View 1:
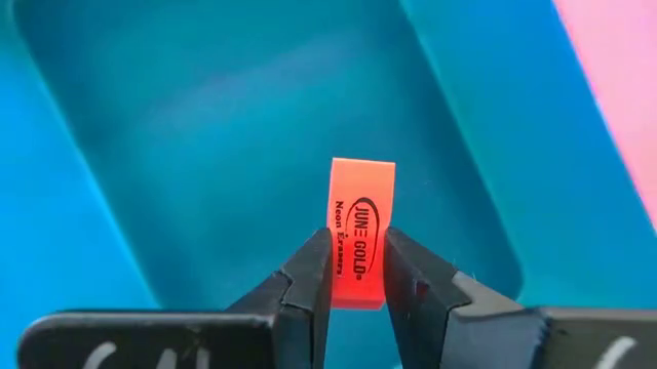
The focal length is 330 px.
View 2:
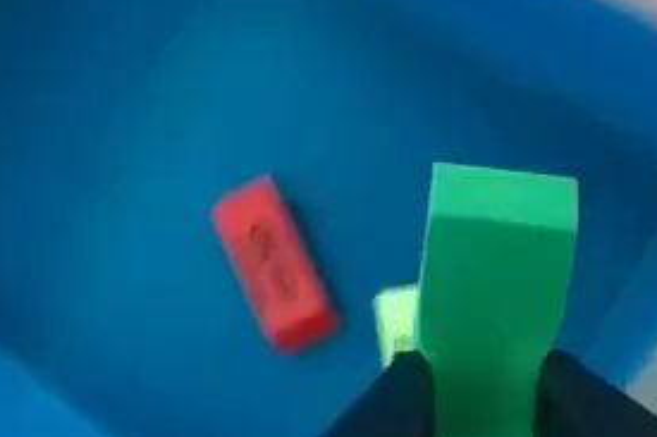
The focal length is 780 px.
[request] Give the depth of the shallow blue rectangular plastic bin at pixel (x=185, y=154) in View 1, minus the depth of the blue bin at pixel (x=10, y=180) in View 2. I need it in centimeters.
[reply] -10.9 cm
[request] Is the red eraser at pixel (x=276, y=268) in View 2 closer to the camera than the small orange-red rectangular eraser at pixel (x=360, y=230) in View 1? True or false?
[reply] false
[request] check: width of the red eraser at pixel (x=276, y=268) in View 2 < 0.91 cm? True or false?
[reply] false
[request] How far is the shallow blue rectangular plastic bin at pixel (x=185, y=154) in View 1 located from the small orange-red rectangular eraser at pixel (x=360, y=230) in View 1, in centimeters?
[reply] 9.7 cm
